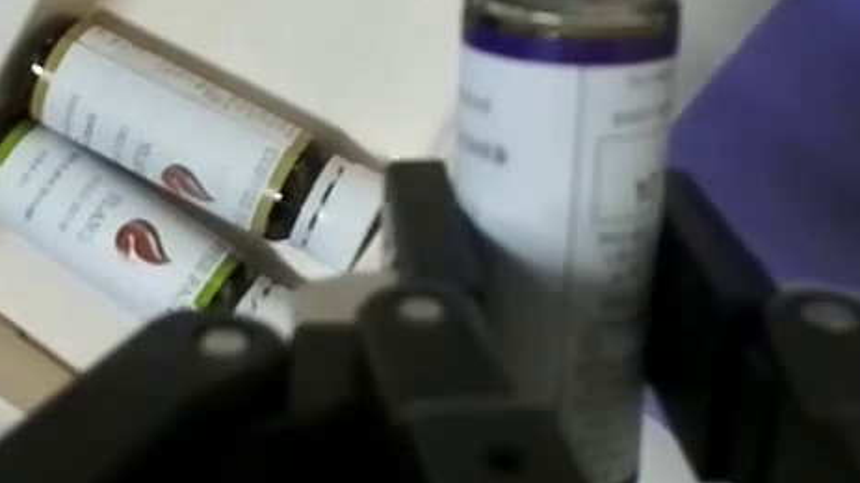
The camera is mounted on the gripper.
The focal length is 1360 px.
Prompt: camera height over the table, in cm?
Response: About 28.5cm

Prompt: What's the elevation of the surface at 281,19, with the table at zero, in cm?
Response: About 0.0cm

